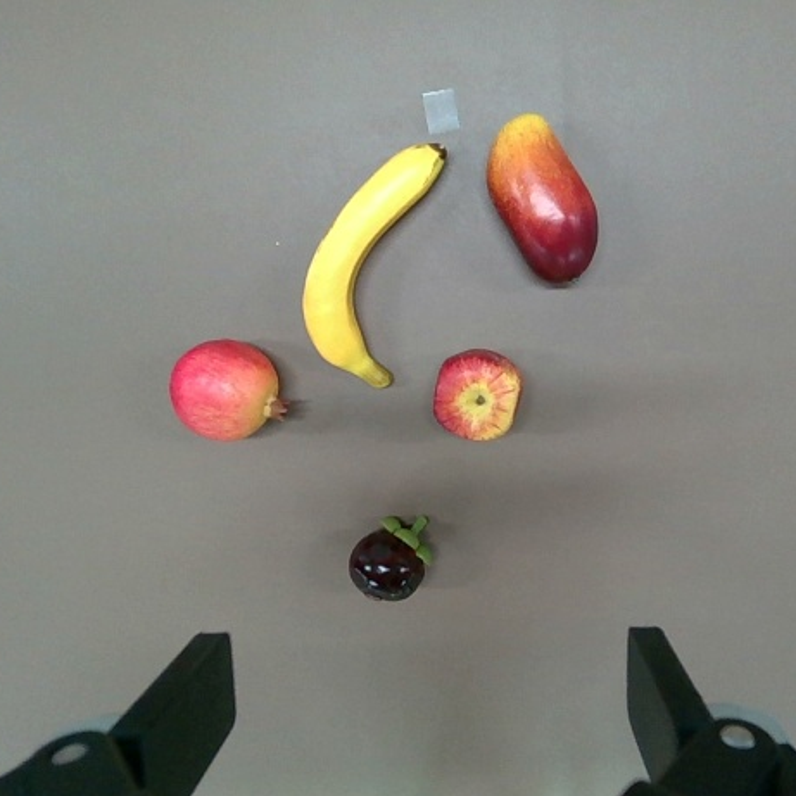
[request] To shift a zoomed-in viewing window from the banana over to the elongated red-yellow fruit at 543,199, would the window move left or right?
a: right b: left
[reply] a
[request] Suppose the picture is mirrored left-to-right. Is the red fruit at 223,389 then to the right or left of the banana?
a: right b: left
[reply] a
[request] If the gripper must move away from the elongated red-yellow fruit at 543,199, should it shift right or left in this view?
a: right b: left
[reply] b
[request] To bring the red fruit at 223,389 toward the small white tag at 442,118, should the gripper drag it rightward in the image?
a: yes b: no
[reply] a
